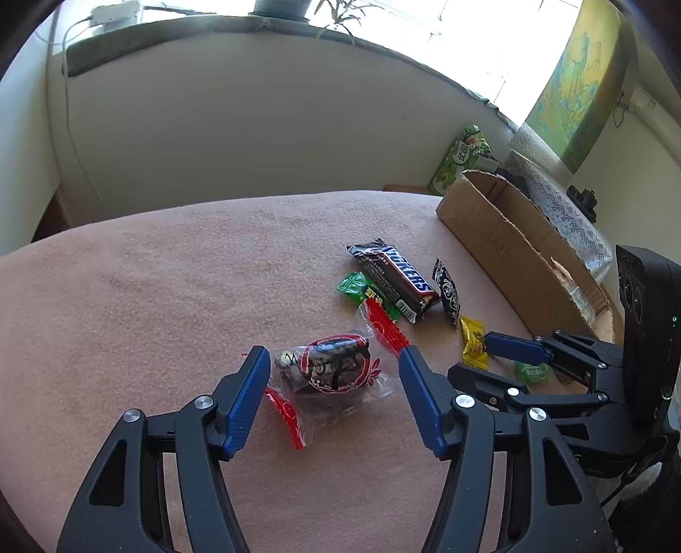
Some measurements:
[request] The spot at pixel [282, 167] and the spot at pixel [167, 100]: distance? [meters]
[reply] 0.344
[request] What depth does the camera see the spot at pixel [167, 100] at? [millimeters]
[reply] 341
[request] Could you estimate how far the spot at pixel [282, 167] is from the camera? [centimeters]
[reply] 61.8
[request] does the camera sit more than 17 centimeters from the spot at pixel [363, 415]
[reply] Nope
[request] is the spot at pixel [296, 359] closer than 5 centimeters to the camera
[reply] Nope
